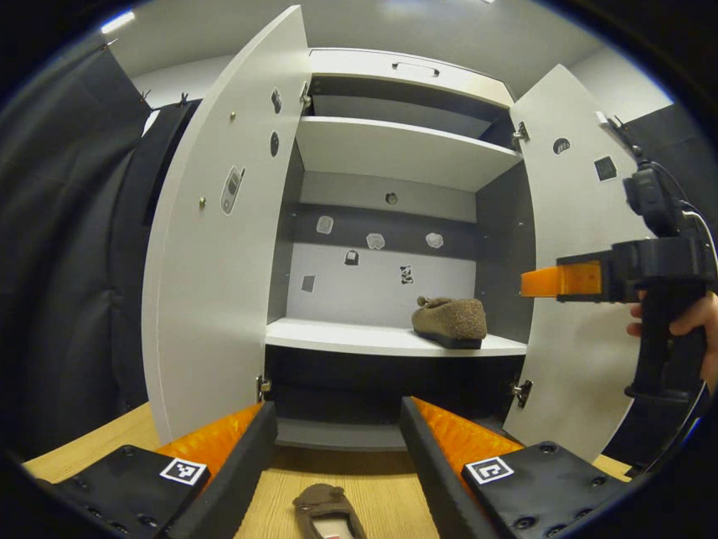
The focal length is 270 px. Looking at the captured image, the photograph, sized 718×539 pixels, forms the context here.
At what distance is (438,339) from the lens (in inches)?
18.44

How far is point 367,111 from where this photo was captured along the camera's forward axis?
0.655 m

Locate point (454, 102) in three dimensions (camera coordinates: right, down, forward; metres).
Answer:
(0.265, -0.507, 0.552)

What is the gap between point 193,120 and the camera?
0.156 meters

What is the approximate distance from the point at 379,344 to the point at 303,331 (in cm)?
15.1

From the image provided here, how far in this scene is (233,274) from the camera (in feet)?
0.887

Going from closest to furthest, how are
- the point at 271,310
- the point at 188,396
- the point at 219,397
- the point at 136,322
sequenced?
1. the point at 188,396
2. the point at 219,397
3. the point at 271,310
4. the point at 136,322

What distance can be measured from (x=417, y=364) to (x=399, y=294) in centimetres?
22.4

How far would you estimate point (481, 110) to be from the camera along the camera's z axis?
554 millimetres

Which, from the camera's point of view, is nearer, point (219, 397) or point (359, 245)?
point (219, 397)

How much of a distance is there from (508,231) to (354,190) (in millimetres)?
443

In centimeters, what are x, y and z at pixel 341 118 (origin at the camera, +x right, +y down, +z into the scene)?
(-3.1, -37.6, 50.1)

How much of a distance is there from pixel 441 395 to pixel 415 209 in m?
0.601

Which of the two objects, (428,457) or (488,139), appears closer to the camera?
(428,457)

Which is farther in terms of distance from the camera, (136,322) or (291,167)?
(136,322)

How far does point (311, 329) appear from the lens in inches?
21.09

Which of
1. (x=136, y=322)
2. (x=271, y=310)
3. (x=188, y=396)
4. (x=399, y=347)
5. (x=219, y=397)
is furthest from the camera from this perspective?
(x=136, y=322)

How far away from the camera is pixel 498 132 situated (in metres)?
0.581

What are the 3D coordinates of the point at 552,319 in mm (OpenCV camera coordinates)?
(368, 100, 401)

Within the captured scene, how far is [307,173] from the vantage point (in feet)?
2.435

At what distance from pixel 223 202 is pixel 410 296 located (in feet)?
1.953

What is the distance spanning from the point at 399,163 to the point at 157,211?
0.637 meters

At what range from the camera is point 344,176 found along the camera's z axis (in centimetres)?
75.3
